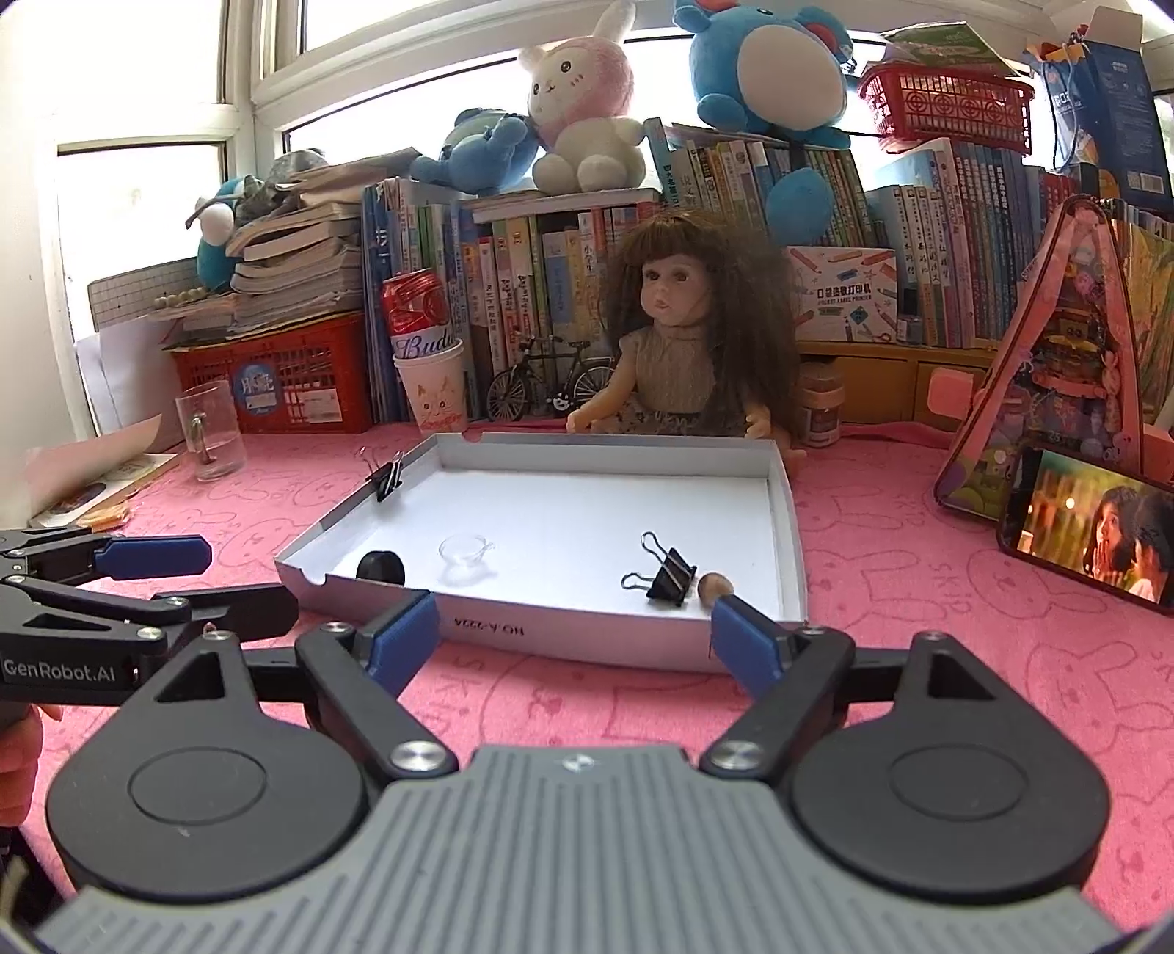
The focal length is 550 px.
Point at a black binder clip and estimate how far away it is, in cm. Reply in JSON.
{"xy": [674, 577], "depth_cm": 30.6}
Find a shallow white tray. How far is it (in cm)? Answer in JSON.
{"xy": [564, 508], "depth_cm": 41.5}
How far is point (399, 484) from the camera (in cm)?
43.6
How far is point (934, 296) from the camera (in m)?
0.46
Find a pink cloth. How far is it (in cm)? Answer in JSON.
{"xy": [894, 564], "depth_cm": 30.8}
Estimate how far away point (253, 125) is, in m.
0.75
